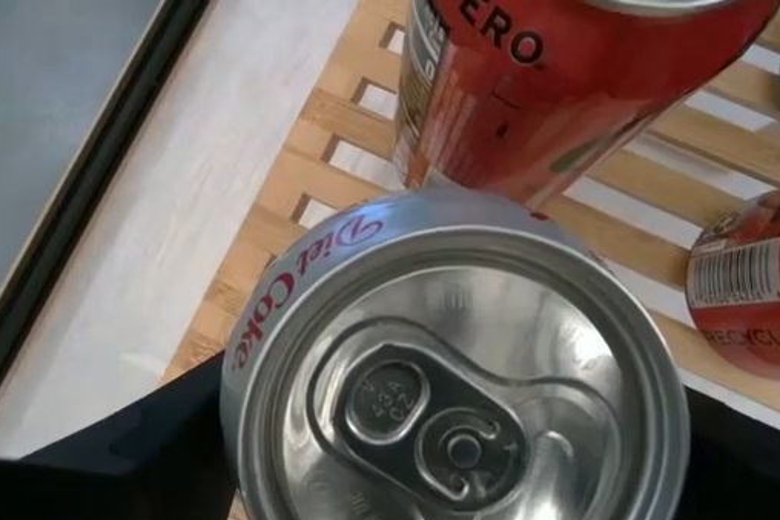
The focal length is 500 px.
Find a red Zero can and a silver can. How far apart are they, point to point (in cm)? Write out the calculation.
Red Zero can: at (759, 261), depth ~ 14.8 cm
Silver can: at (455, 419), depth ~ 6.6 cm
Offset in the image plane ~ 11.3 cm
Depth offset = 14.8 - 6.6 = 8.2 cm
Straight-line distance = sqrt(offset in the image plane**2 + depth offset**2) = sqrt(11.3**2 + 8.2**2) = 14.0 cm
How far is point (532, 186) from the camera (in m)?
0.13
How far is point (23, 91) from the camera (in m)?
1.30
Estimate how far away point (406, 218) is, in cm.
7.0
